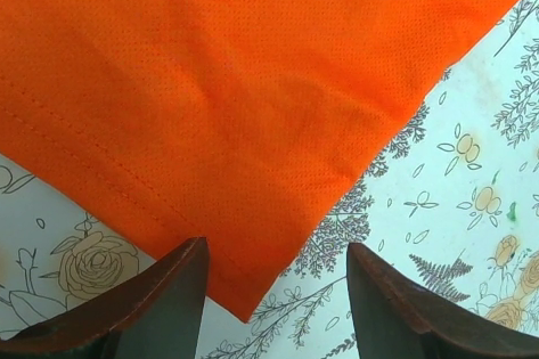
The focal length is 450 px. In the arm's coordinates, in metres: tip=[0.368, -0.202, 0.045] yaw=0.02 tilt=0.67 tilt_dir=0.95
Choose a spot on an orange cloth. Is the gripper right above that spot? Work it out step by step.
Orange cloth: at (198, 75)
Where the gripper would land: (256, 231)
Gap right in the picture: about -0.017 m
Gap up in the picture: about 0.055 m
Picture right, in the arm's axes = (cos(yaw), sin(yaw)) = (cos(0.02), sin(0.02)) = (1.000, 0.020)
Picture up, in the arm's axes = (-sin(yaw), cos(yaw)) = (-0.020, 1.000)
Move = gap right * picture right + gap up * picture up = -0.017 * (1.000, 0.020) + 0.055 * (-0.020, 1.000) = (-0.018, 0.055) m
Goal = tip + move = (0.368, -0.202) + (-0.018, 0.055) = (0.350, -0.147) m
Length of the move = sqrt((-0.018)^2 + 0.055^2) = 0.058 m
Lined up (within 0.02 m)? 0.058 >= 0.02, so no
